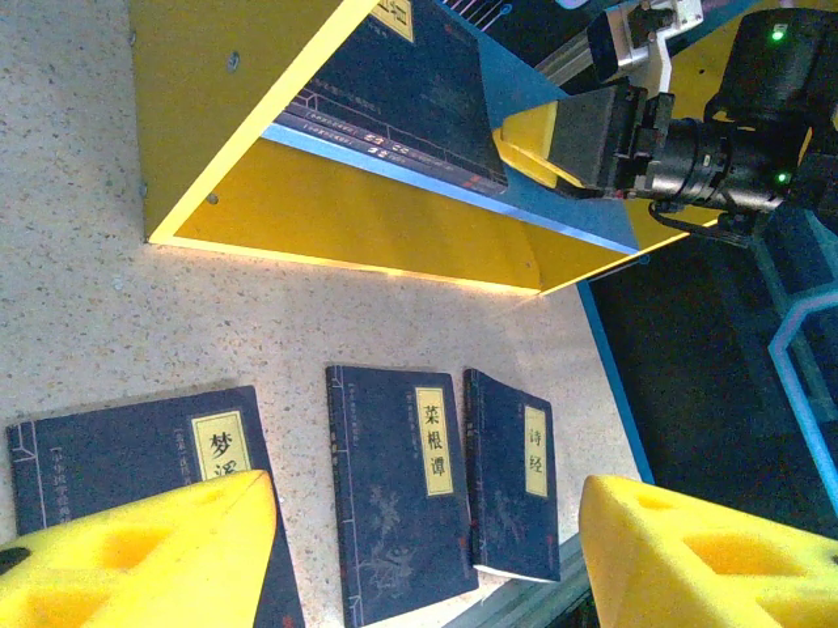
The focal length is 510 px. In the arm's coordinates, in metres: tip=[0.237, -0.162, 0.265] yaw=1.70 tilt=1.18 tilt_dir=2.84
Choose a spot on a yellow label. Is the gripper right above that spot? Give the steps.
Yellow label: at (428, 398)
Going straight down, the gripper lands at: (63, 561)
Offset right in the picture ≈ 0.241 m
Offset up in the picture ≈ 0.146 m
Picture right, in the arm's axes = (cos(yaw), sin(yaw)) = (cos(1.70), sin(1.70)) = (-0.129, 0.992)
Picture up, in the arm's axes = (-sin(yaw), cos(yaw)) = (-0.992, -0.129)
Move = offset right × picture right + offset up × picture up = 0.241 × (-0.129, 0.992) + 0.146 × (-0.992, -0.129) = (-0.176, 0.220) m
New position = tip + move = (0.237, -0.162) + (-0.176, 0.220) = (0.061, 0.058) m
Distance to move = √((-0.176)² + 0.220²) = 0.282 m
Lined up (within 0.02 m)? 0.282 ≥ 0.02, so no
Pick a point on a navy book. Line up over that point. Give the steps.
Navy book: at (397, 452)
Going straight down, the gripper lands at: (63, 561)
Offset right in the picture ≈ 0.209 m
Offset up in the picture ≈ 0.093 m
Picture right, in the arm's axes = (cos(yaw), sin(yaw)) = (cos(1.70), sin(1.70)) = (-0.129, 0.992)
Picture up, in the arm's axes = (-sin(yaw), cos(yaw)) = (-0.992, -0.129)
Move = offset right × picture right + offset up × picture up = 0.209 × (-0.129, 0.992) + 0.093 × (-0.992, -0.129) = (-0.119, 0.195) m
New position = tip + move = (0.237, -0.162) + (-0.119, 0.195) = (0.118, 0.033) m
Distance to move = √((-0.119)² + 0.195²) = 0.228 m
Already lined up (within 0.02 m)? 0.228 ≥ 0.02, so no
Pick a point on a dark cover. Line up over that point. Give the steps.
Dark cover: at (414, 104)
Going straight down, the gripper lands at: (63, 561)
Offset right in the picture ≈ 0.065 m
Offset up in the picture ≈ 0.240 m
Picture right, in the arm's axes = (cos(yaw), sin(yaw)) = (cos(1.70), sin(1.70)) = (-0.129, 0.992)
Picture up, in the arm's axes = (-sin(yaw), cos(yaw)) = (-0.992, -0.129)
Move = offset right × picture right + offset up × picture up = 0.065 × (-0.129, 0.992) + 0.240 × (-0.992, -0.129) = (-0.246, 0.034) m
New position = tip + move = (0.237, -0.162) + (-0.246, 0.034) = (-0.009, -0.128) m
Distance to move = √((-0.246)² + 0.034²) = 0.248 m
Already lined up (within 0.02 m)? 0.248 ≥ 0.02, so no
